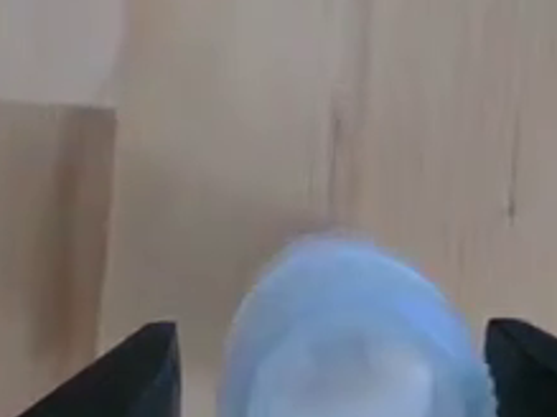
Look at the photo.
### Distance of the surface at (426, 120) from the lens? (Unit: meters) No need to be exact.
0.15 m

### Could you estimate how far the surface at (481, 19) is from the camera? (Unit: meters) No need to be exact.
0.15 m

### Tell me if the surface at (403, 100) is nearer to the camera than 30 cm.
yes

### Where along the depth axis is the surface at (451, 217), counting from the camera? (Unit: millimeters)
147 mm

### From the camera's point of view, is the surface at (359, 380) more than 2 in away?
yes

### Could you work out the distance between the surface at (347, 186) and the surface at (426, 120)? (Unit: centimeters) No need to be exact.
2 cm

